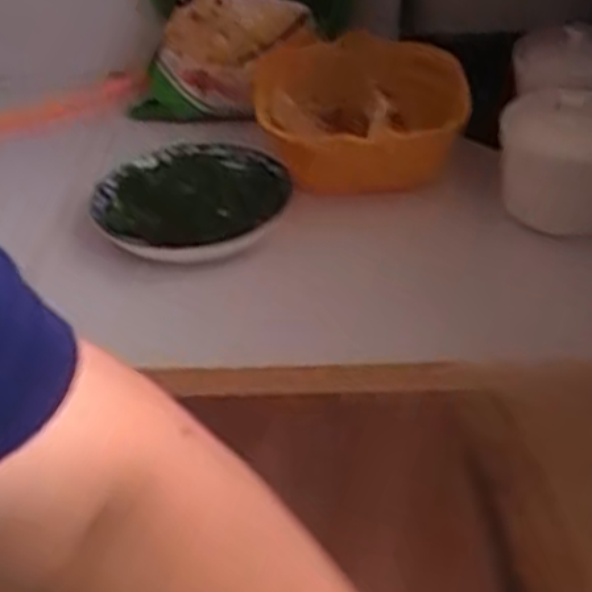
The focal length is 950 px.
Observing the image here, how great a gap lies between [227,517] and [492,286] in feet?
2.337

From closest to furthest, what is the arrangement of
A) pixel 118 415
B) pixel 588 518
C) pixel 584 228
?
1. pixel 118 415
2. pixel 588 518
3. pixel 584 228

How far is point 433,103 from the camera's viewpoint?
883 millimetres

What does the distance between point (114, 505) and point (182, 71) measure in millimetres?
815

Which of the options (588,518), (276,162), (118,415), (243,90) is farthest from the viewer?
(243,90)

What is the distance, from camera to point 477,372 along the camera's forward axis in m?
0.653

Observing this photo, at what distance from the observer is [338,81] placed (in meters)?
0.987

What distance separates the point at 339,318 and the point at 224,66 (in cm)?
34.4

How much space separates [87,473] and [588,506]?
0.328 metres

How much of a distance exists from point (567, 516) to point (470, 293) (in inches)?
20.67

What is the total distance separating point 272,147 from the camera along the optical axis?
0.912 m

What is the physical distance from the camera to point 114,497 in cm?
31.5

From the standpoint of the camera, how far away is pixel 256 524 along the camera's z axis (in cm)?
33.5

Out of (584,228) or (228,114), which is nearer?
(584,228)

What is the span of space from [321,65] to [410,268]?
242 mm

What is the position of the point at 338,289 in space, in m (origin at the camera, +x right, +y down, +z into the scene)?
(0.052, -0.008, 1.158)

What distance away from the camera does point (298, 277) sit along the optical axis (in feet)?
3.893

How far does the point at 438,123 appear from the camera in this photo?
848 mm

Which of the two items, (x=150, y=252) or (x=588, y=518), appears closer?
(x=588, y=518)

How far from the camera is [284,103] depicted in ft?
3.072

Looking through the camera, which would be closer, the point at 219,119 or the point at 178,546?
the point at 178,546

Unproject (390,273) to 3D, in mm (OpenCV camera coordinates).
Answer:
(110, -26, 1093)

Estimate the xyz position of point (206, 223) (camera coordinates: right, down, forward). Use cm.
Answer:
(-7.8, -6.3, 84.3)
